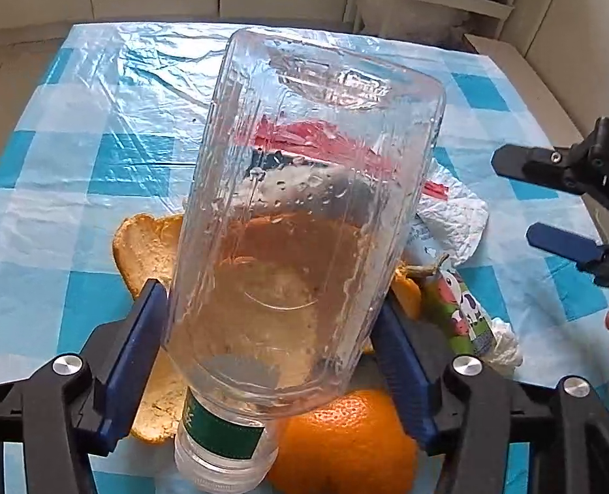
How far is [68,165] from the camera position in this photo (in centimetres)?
23.4

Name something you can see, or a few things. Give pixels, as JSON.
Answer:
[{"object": "clear ribbed plastic bottle", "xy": [299, 230]}]

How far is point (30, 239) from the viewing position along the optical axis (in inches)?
7.93

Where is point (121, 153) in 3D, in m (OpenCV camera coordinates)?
(-0.124, -0.061, 0.248)

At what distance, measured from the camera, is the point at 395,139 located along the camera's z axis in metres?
0.084

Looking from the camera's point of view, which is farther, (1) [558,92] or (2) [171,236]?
(1) [558,92]

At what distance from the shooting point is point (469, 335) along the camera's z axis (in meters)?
0.168

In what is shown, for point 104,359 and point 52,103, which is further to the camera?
point 52,103

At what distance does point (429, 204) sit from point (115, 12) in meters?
1.034

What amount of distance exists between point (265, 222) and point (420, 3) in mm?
957

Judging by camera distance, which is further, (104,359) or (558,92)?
(558,92)

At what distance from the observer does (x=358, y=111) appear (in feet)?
0.268

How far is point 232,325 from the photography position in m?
0.099

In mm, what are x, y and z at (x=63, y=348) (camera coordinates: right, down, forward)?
(-122, 58, 178)

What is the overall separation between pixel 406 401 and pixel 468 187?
0.804 feet

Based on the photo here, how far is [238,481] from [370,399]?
0.229 ft

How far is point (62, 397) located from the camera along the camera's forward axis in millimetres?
63

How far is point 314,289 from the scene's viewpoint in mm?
96
